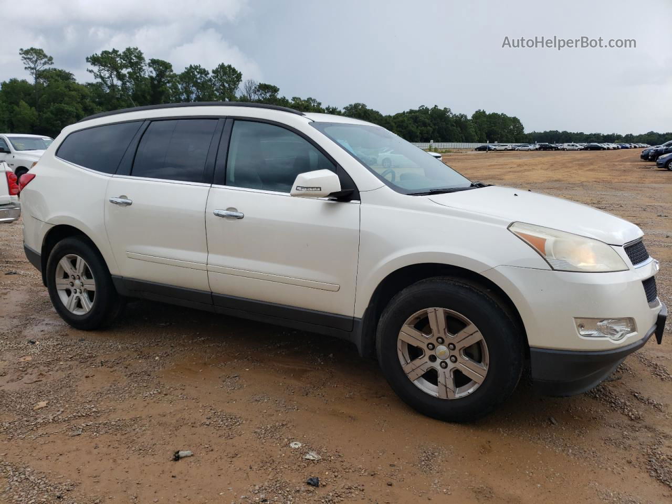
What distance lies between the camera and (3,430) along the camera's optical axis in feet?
10.6

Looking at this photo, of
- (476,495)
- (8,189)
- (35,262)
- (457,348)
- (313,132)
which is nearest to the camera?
(476,495)

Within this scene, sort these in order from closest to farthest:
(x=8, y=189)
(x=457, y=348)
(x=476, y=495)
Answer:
(x=476, y=495) → (x=457, y=348) → (x=8, y=189)

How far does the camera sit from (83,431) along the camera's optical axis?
10.5 feet

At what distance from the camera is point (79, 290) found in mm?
4812

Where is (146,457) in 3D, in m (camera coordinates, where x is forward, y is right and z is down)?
(2.95, -1.00, 1.08)

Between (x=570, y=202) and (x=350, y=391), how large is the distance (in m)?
2.05

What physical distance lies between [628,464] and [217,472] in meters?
2.12

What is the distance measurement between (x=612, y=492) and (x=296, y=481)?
4.99ft

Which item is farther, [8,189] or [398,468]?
[8,189]

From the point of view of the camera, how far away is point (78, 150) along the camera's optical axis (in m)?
4.90

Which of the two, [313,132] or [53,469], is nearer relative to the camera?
[53,469]

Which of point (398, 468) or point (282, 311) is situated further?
point (282, 311)

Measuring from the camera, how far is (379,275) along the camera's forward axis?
3381mm

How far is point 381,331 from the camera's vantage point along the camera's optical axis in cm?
339

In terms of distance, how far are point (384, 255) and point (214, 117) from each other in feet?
5.87

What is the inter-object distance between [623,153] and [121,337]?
64157 millimetres

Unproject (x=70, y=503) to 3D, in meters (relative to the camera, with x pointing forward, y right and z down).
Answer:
(2.57, -1.22, 1.15)

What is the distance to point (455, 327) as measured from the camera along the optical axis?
3219 millimetres

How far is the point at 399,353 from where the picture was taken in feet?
11.0

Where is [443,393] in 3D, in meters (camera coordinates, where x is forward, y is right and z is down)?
(3.25, 0.62, 0.82)

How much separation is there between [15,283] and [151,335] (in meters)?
2.86

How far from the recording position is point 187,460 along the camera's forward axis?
9.58 feet
